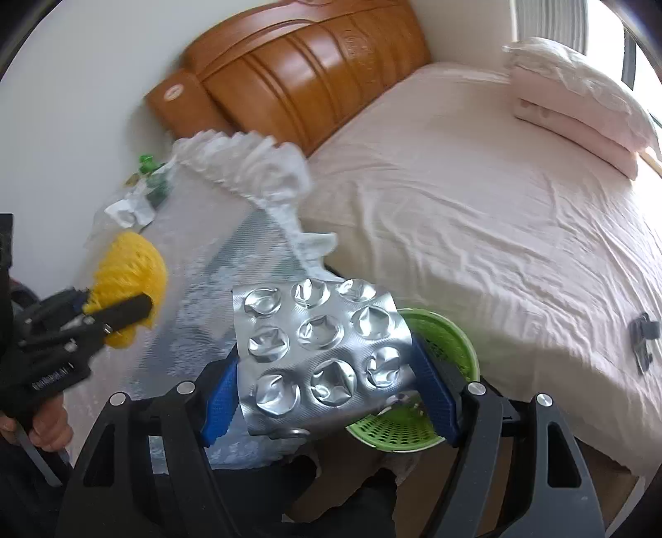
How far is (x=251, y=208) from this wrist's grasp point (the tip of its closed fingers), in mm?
220

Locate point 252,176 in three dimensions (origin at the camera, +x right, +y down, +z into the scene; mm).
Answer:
(-100, -122, 301)

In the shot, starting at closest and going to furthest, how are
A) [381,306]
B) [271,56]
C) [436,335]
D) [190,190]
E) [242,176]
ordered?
[381,306] → [242,176] → [190,190] → [436,335] → [271,56]

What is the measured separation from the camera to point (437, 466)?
0.666 m

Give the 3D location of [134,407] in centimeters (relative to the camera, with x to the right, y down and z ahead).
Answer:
(-6.8, 4.7, 5.9)

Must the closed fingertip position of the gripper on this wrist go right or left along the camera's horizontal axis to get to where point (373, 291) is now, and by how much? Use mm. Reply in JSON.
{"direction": "right", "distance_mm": 19}

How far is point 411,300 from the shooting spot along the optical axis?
1.704ft

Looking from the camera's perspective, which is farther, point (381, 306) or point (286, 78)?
point (286, 78)

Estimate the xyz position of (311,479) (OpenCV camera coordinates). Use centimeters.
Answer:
(-6.9, 76.9, 71.4)

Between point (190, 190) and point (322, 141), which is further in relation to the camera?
point (322, 141)

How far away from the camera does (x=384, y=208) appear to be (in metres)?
0.620

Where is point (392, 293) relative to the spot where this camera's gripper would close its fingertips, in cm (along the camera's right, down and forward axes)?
(13.4, 1.0, 41.4)

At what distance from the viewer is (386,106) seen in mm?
872

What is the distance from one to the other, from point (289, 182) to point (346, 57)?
817 mm

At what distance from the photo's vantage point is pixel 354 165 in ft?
2.392

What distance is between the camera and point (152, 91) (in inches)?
16.64

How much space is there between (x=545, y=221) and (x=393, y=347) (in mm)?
663

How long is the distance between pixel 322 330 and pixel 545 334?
505 mm

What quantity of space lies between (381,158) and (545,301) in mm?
598

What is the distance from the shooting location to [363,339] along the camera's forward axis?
0.321ft

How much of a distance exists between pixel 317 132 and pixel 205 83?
1.403ft

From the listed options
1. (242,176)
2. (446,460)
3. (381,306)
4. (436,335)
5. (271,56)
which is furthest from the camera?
(446,460)

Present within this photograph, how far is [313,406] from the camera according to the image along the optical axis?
88mm

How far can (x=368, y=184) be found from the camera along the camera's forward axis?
2.212ft

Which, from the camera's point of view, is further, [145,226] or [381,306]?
[145,226]

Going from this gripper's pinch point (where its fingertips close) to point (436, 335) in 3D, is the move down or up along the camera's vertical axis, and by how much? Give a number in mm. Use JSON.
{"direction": "down", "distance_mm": 93}

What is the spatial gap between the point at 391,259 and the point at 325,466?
83.5 cm
